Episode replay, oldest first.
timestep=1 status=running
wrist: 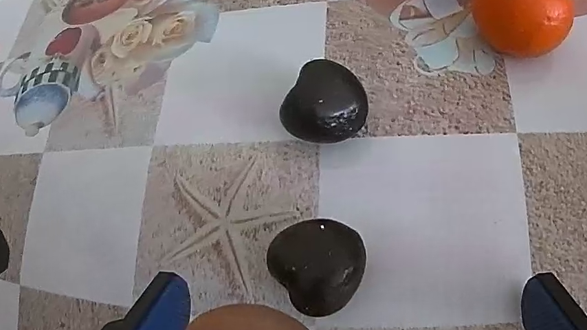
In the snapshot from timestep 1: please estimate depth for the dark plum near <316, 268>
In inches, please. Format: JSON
{"answer_in": 4.2}
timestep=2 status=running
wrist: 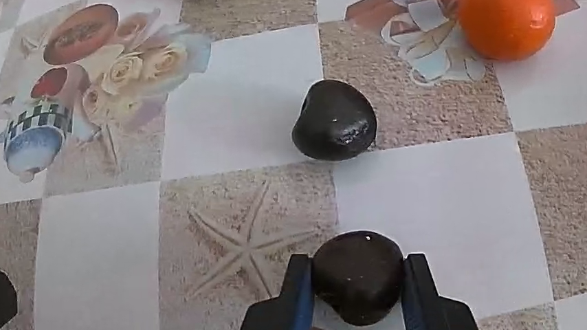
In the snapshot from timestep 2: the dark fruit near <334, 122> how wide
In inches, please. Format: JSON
{"answer_in": 1.0}
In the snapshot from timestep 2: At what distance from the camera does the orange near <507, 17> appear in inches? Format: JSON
{"answer_in": 5.2}
